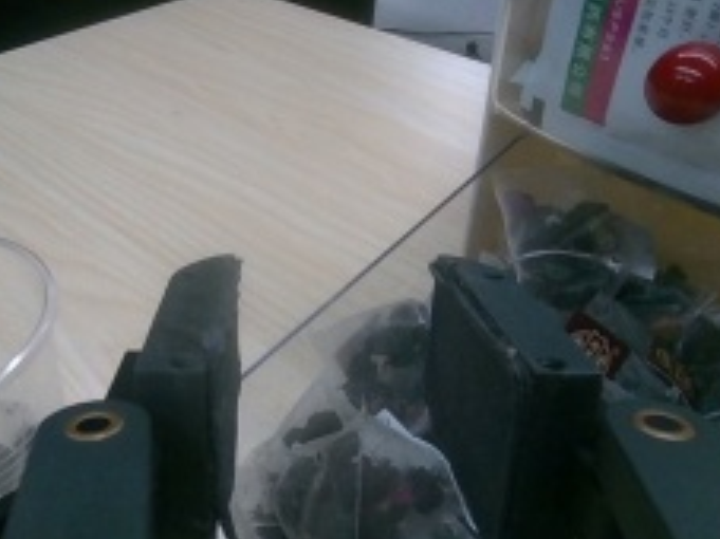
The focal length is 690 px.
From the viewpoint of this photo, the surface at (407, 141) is 41.7 centimetres away.
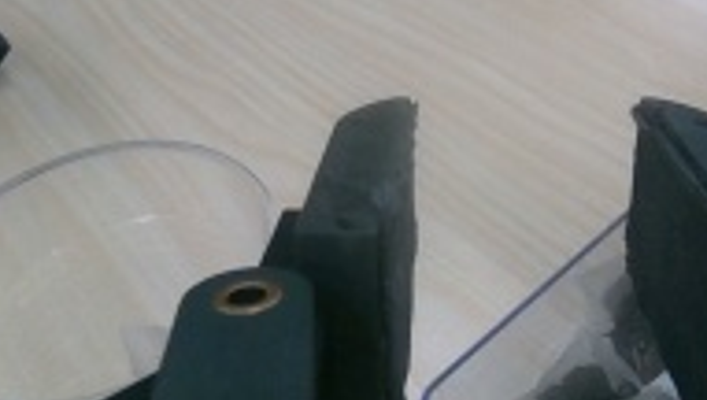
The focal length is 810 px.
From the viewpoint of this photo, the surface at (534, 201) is 29.4 centimetres away.
